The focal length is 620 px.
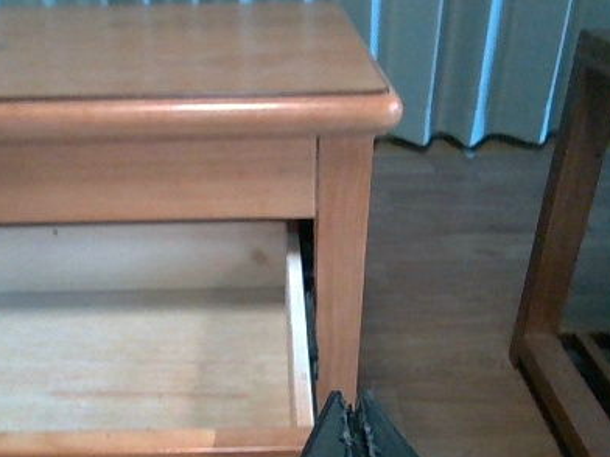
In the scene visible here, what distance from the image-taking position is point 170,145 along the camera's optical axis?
41.1cm

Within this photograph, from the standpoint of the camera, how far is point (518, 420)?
31.81 inches

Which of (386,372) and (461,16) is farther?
(461,16)

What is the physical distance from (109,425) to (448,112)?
1439 millimetres

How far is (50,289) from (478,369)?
0.614 meters

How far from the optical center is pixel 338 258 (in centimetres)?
46.1

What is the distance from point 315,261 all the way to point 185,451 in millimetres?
235

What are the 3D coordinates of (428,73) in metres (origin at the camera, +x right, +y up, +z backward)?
(0.310, 0.388, -1.597)

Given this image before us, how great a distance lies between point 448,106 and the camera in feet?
5.487

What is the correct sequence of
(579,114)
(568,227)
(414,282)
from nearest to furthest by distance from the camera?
(579,114) → (568,227) → (414,282)

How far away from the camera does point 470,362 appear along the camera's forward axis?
0.908m

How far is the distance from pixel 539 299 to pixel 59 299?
0.620 meters

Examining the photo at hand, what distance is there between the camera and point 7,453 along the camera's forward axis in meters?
0.256

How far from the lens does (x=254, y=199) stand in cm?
43.6

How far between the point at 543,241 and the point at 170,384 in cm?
55.2

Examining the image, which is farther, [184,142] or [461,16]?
[461,16]

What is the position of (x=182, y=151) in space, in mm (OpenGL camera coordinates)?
(-82, 51, -414)

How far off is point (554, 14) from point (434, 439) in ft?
3.760

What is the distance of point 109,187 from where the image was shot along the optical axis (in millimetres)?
424

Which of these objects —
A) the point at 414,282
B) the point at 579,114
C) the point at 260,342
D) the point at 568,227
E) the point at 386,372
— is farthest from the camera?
the point at 414,282

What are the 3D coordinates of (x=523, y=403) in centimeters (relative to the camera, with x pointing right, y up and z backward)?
(29.6, -23.8, -83.4)

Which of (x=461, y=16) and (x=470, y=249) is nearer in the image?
(x=470, y=249)

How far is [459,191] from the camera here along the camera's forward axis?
144.4 cm
